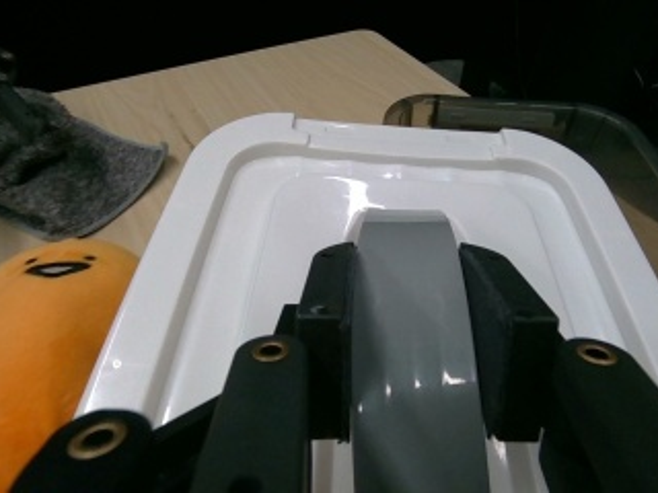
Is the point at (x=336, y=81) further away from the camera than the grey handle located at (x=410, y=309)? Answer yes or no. Yes
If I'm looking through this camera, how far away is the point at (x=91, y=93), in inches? 21.9 inches
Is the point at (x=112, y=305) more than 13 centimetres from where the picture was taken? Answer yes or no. Yes
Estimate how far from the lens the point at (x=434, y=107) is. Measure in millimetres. 302 millimetres
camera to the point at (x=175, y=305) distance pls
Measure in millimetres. 116 millimetres
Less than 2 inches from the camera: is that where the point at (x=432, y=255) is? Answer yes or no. No
